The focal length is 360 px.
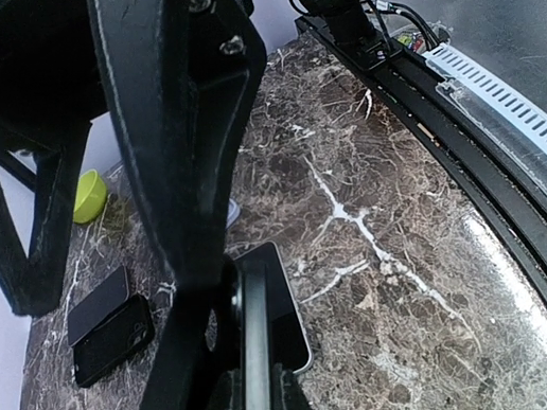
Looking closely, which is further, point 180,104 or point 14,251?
point 14,251

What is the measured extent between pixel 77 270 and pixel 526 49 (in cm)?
75.0

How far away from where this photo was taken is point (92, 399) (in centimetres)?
37.6

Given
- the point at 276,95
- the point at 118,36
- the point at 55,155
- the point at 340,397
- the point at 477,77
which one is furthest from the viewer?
the point at 276,95

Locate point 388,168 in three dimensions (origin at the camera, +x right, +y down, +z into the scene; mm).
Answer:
(119, -36, 362)

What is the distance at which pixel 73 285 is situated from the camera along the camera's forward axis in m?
0.545

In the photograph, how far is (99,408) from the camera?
0.363 meters

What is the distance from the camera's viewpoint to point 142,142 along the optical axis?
0.063 m

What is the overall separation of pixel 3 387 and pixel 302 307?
0.560 metres

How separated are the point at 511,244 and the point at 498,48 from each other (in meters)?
0.265

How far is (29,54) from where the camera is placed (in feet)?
0.286

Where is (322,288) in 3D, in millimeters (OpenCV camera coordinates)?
(45, 76, 325)

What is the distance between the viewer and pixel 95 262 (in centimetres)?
54.8

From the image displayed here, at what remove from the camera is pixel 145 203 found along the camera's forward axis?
65 millimetres

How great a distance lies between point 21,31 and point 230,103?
0.066 metres

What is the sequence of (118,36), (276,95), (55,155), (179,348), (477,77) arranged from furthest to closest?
(276,95) > (477,77) > (55,155) > (179,348) > (118,36)

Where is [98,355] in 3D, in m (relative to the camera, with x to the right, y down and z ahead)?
(-0.227, 0.200, 0.412)

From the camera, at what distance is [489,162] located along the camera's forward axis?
0.304 m

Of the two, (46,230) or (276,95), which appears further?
(276,95)

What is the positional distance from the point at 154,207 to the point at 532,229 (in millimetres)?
300

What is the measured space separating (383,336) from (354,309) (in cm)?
3.6

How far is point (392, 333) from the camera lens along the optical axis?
10.57 inches

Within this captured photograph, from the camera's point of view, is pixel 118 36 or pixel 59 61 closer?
pixel 118 36
